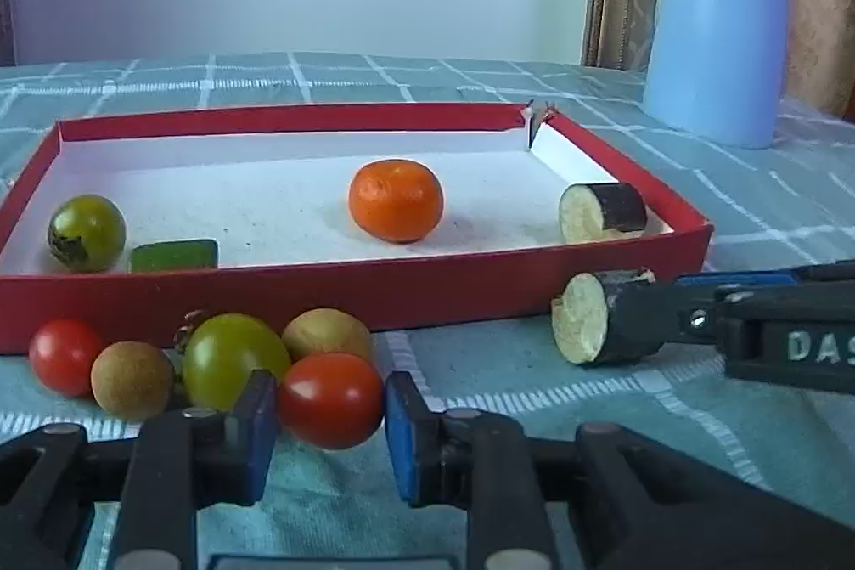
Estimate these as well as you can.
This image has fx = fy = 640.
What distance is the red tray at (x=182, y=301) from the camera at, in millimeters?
roughly 210 millimeters
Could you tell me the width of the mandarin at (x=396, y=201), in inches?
roughly 1.8 inches
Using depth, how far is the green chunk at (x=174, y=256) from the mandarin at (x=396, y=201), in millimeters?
roughly 113 millimeters
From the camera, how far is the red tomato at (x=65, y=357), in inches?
roughly 7.3 inches
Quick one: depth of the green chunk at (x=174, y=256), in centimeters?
roughly 21.9 centimeters
